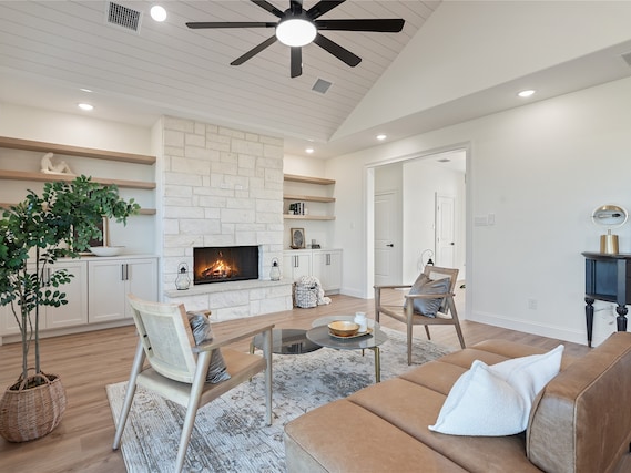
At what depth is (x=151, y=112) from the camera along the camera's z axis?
4.19m

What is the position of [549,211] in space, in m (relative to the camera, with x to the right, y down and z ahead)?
(2.61, -0.29, 3.93)

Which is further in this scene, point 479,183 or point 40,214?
point 479,183

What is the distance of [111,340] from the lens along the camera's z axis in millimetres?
3685

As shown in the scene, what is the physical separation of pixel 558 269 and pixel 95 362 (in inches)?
190

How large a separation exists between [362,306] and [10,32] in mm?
5168

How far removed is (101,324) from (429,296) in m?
3.83

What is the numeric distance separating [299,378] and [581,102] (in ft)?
13.0

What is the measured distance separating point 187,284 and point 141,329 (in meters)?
2.67

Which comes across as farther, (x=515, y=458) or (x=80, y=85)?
(x=80, y=85)

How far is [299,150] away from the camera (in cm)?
615

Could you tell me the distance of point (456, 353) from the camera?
2088 mm

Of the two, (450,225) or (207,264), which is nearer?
(207,264)

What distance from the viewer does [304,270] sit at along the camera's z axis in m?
6.07

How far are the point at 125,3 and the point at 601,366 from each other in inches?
160

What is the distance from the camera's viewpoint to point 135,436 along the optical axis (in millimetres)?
1919

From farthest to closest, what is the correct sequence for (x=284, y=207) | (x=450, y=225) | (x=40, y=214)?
(x=450, y=225) → (x=284, y=207) → (x=40, y=214)

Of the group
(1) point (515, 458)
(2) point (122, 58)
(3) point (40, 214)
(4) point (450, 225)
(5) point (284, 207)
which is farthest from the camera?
(4) point (450, 225)

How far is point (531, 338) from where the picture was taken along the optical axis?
3892 mm

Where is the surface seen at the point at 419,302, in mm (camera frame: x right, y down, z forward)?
(1003, 643, 3338)

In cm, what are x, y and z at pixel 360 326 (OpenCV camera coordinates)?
(36, 72, 274)

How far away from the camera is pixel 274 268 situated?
17.1 ft

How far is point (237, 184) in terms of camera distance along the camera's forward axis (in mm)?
4937
